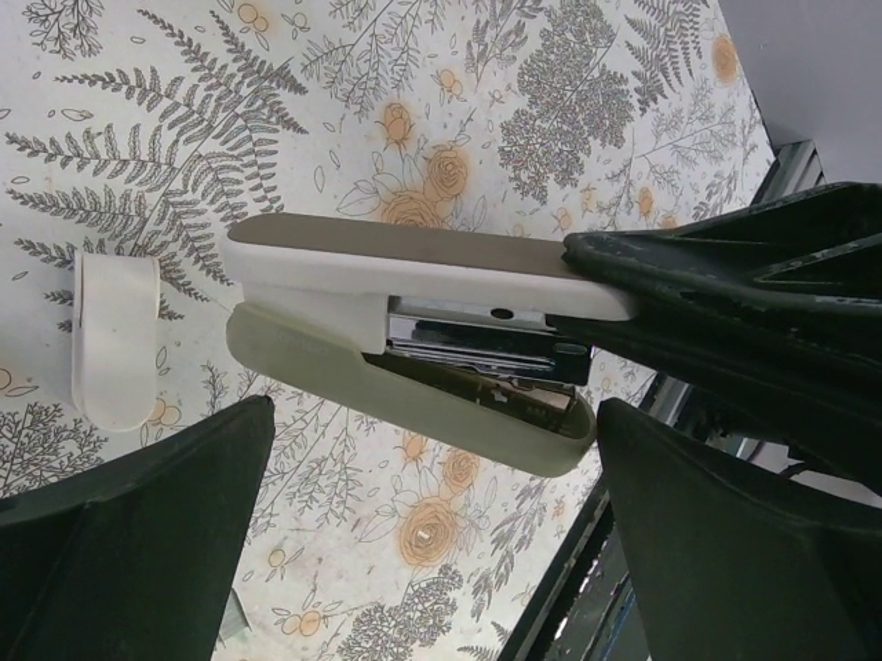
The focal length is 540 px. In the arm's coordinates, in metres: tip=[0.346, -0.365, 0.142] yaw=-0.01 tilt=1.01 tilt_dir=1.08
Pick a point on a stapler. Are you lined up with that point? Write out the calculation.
Stapler: at (418, 327)
Going straight down, the gripper lands at: (430, 404)
Offset right in the picture: about -0.010 m
Offset up in the picture: about 0.021 m
Picture right, in the arm's axes = (cos(yaw), sin(yaw)) = (cos(-0.01), sin(-0.01)) = (1.000, -0.010)
Picture up, in the arm's axes = (-sin(yaw), cos(yaw)) = (0.010, 1.000)
Move = offset right * picture right + offset up * picture up = -0.010 * (1.000, -0.010) + 0.021 * (0.010, 1.000) = (-0.010, 0.021) m
New position = tip + move = (0.346, -0.365) + (-0.010, 0.021) = (0.336, -0.344) m
Distance to move = sqrt((-0.010)^2 + 0.021^2) = 0.023 m
Lined up (within 0.02 m)? 0.023 >= 0.02, so no
